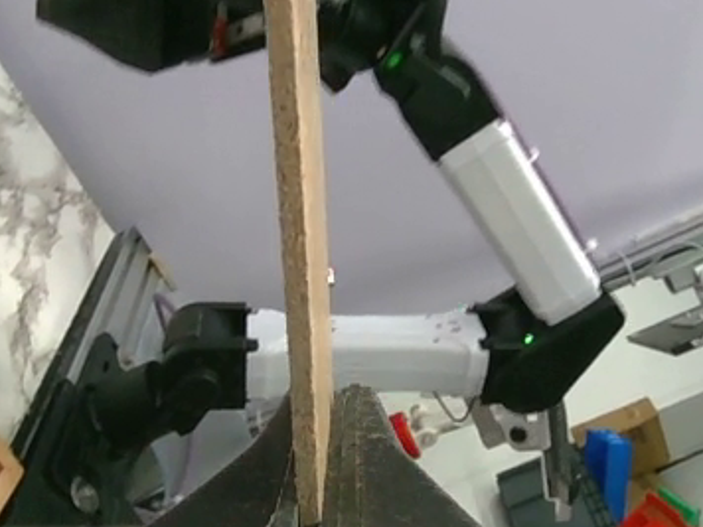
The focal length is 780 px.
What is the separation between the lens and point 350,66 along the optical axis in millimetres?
501

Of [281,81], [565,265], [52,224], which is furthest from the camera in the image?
[52,224]

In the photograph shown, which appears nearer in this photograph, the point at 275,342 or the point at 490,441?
the point at 275,342

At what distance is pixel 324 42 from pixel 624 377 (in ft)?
9.780

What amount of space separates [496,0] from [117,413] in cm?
54.7

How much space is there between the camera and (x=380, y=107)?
0.861 metres

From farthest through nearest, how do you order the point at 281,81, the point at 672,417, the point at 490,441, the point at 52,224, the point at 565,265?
the point at 672,417 → the point at 490,441 → the point at 52,224 → the point at 565,265 → the point at 281,81

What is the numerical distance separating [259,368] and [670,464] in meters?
2.997

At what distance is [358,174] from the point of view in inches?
35.29

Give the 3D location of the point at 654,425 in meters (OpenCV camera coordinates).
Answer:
(1.208, 0.645, 3.017)

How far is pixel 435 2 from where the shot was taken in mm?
479

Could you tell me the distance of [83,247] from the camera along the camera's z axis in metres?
0.771

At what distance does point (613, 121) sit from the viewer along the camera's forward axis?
874 mm

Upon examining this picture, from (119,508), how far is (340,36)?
39.9cm

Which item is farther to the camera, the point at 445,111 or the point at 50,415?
the point at 50,415

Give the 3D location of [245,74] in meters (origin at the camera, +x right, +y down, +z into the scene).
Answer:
(-0.112, -0.200, 0.833)

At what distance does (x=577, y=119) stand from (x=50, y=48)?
56.7cm

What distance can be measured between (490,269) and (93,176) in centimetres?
48.3

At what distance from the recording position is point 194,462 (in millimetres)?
782

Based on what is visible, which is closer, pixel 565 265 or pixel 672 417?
pixel 565 265

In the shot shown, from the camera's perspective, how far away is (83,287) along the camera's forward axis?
736mm

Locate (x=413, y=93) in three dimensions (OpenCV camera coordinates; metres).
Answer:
(0.039, -0.106, 0.490)

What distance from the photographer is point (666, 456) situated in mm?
3115
